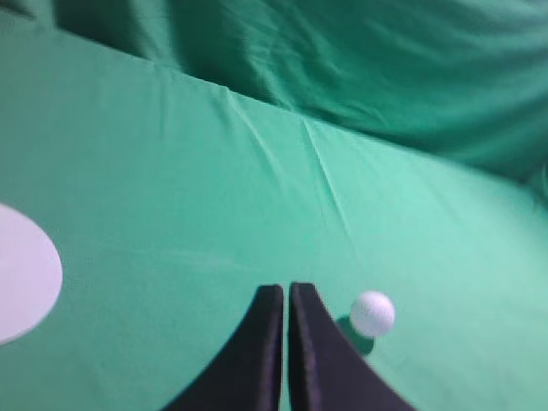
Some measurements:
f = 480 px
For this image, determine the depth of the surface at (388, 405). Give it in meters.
0.070 meters
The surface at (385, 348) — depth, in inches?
17.4 inches
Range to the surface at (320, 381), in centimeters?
7.7 centimeters
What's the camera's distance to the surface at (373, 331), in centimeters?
42.3 centimeters
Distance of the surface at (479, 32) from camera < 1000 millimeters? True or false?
true
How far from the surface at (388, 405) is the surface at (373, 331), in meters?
0.369 meters
